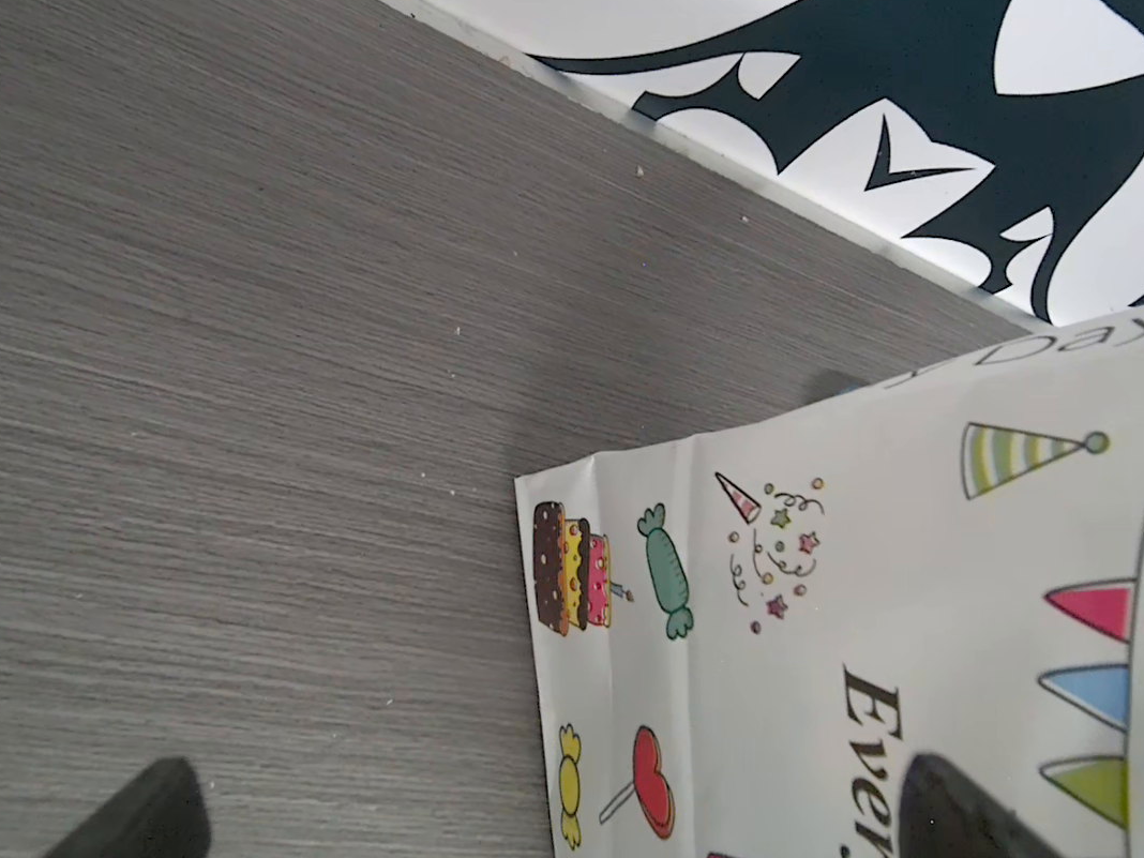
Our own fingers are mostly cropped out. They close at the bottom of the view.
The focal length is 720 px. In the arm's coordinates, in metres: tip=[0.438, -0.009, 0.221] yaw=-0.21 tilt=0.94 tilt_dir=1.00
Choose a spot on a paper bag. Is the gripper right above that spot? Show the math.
Paper bag: at (1140, 561)
Spot straight below the gripper: (288, 747)
Error right in the image ≈ 0.111 m
Error up in the image ≈ 0.034 m
Image right, in the arm's axes = (cos(yaw), sin(yaw)) = (cos(-0.21), sin(-0.21)) = (0.978, -0.208)
Image up, in the arm's axes = (-sin(yaw), cos(yaw)) = (0.208, 0.978)
Move = error right × image right + error up × image up = 0.111 × (0.978, -0.208) + 0.034 × (0.208, 0.978) = (0.116, 0.010) m
Target = tip + move = (0.438, -0.009) + (0.116, 0.010) = (0.554, 0.001) m
Distance to move = √(0.116² + 0.010²) = 0.116 m
Lined up (within 0.02 m)? 0.116 ≥ 0.02, so no
